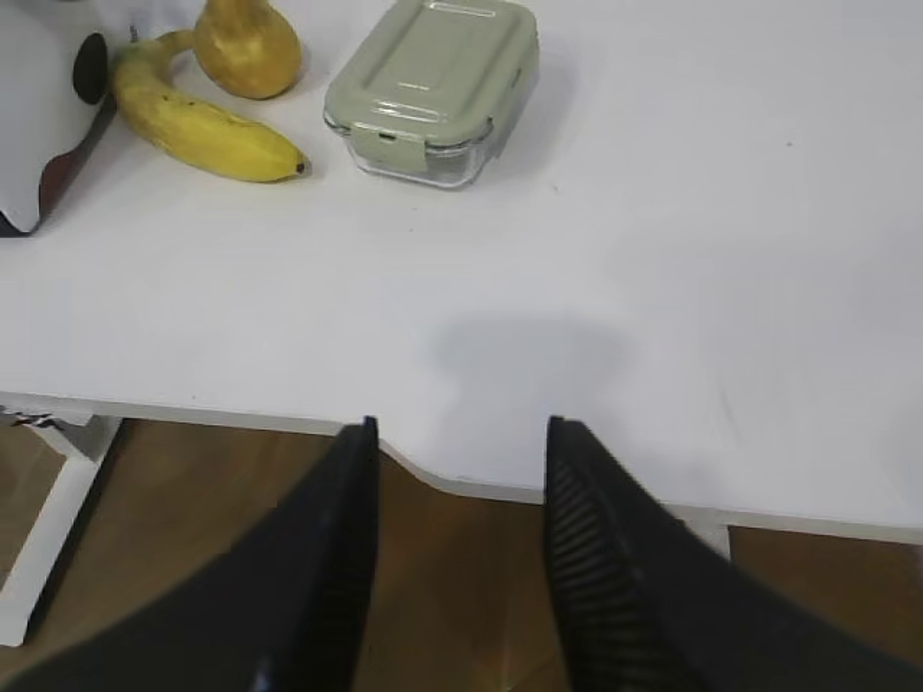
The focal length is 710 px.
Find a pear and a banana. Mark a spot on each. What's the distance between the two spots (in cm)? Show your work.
Pear: pixel (248, 43), depth ≈ 47.4 cm
Banana: pixel (196, 120), depth ≈ 44.6 cm
Difference across the image ≈ 6.3 cm
Depth difference = 47.4 − 44.6 = 2.8 cm
Straight-line distance = √(difference across the image² + depth difference²) = √(6.3² + 2.8²) = 6.9 cm
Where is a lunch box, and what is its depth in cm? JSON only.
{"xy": [433, 87], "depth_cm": 41.5}
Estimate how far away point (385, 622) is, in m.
1.097
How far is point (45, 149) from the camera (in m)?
0.439
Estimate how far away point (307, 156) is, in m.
0.477
